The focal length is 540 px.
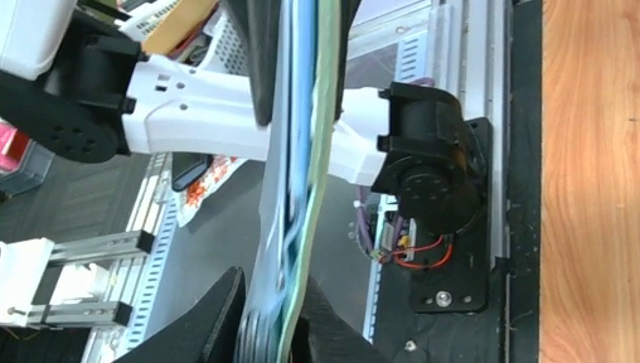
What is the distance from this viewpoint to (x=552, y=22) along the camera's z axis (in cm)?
57.3

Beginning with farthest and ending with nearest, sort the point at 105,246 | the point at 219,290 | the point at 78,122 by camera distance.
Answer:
the point at 105,246 → the point at 78,122 → the point at 219,290

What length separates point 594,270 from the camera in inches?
16.81

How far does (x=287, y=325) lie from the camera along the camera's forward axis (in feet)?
0.322

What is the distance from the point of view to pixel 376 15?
2.398 feet

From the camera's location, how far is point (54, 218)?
2891 mm

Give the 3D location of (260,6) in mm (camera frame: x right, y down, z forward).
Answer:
(-14, -40, 127)

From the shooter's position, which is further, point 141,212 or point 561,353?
point 141,212

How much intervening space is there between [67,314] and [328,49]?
82.2 centimetres

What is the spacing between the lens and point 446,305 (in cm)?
47.3

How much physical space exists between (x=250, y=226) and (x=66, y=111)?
0.346m

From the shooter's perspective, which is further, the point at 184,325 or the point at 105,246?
the point at 105,246

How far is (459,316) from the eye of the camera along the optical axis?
0.468m

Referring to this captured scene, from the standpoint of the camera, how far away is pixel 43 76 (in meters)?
0.352

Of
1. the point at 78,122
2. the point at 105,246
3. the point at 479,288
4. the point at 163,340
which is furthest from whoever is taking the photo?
the point at 105,246

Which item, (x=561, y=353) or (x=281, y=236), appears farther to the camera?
(x=561, y=353)

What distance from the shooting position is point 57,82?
0.358m

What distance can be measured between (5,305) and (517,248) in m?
0.792

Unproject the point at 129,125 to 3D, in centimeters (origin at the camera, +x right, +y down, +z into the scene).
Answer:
(-13.7, -4.0, 38.4)

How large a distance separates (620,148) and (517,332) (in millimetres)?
177

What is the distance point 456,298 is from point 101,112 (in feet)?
1.066

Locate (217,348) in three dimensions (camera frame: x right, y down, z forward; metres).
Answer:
(-0.018, 0.029, 0.093)

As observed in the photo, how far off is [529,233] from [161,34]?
62.6cm
